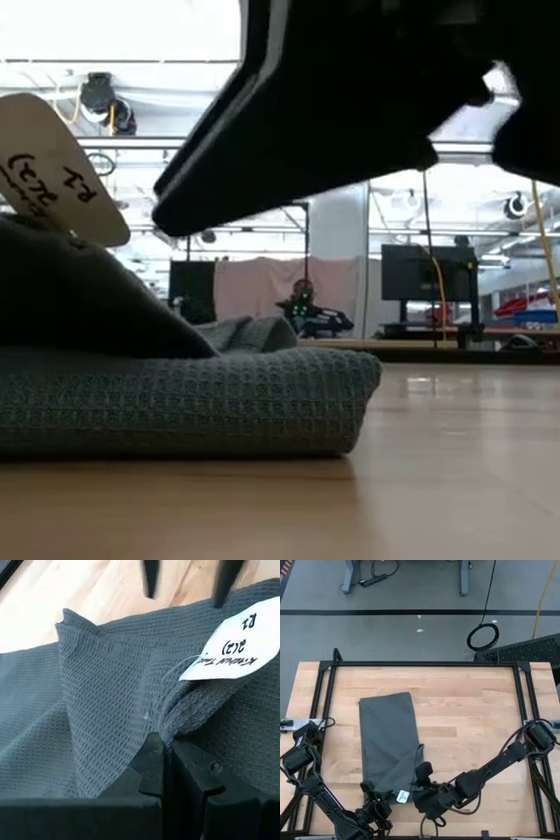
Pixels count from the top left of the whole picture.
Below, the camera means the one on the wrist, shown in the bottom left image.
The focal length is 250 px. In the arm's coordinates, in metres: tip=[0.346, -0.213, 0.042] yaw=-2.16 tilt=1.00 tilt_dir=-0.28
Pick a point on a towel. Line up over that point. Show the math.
Towel: at (21, 716)
Going straight down, the gripper lands at: (192, 775)
Gap right in the image ≈ -0.168 m
Gap up in the image ≈ 0.084 m
Image right, in the arm's axes = (cos(yaw), sin(yaw)) = (cos(-2.16), sin(-2.16)) = (-0.556, -0.831)
Image up, in the arm's axes = (-sin(yaw), cos(yaw)) = (0.831, -0.556)
Move = gap right · image right + gap up · image up = -0.168 · (-0.556, -0.831) + 0.084 · (0.831, -0.556) = (0.163, 0.093) m
Target = tip + move = (0.346, -0.213) + (0.163, 0.093) = (0.509, -0.120) m
Length of the move = √(0.163² + 0.093²) = 0.188 m
Already lined up (within 0.02 m)? 0.188 ≥ 0.02, so no
